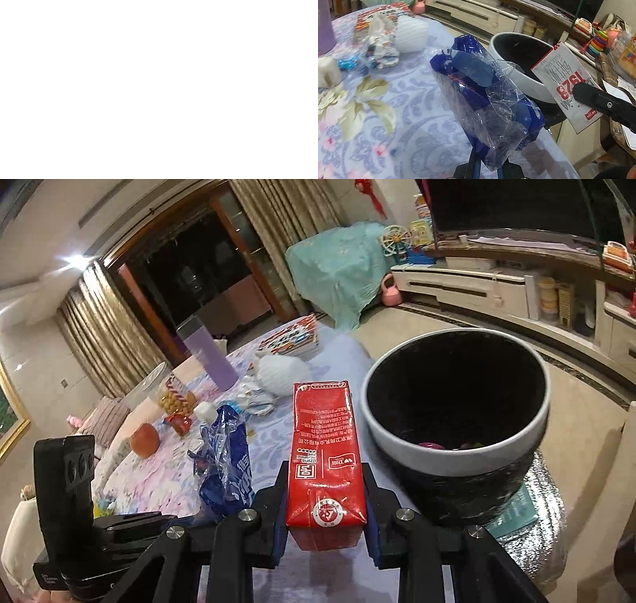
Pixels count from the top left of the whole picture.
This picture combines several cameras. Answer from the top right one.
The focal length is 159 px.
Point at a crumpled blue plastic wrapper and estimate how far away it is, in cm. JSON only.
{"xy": [492, 107], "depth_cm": 9.6}
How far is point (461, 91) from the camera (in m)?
0.099
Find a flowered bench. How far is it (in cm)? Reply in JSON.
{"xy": [366, 143], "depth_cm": 14.5}
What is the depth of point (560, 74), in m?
0.141
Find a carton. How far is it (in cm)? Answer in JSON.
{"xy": [569, 92], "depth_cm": 13.9}
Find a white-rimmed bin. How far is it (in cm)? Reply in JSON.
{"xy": [518, 74], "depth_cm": 22.8}
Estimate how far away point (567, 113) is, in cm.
14.3
